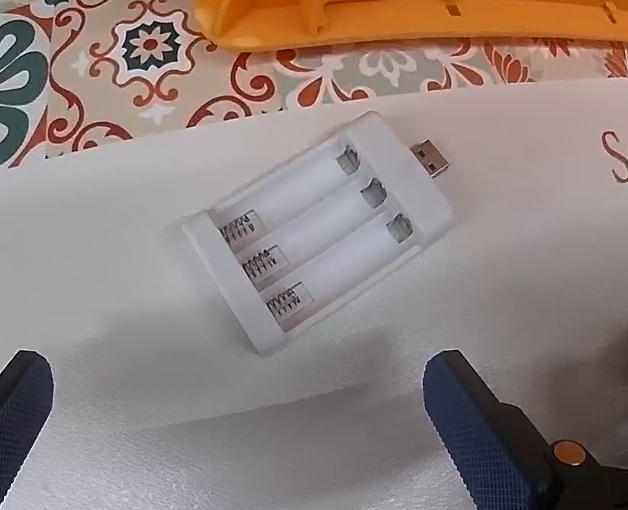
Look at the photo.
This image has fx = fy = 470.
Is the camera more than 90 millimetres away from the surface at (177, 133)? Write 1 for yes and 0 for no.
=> 1
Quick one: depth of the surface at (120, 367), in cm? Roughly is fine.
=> 14 centimetres
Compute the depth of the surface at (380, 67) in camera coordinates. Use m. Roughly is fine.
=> 0.17 metres
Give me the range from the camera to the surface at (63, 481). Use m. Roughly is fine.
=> 0.13 metres
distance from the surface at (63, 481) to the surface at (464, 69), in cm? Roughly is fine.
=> 22 centimetres
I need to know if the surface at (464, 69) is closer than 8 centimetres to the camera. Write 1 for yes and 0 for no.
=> 0
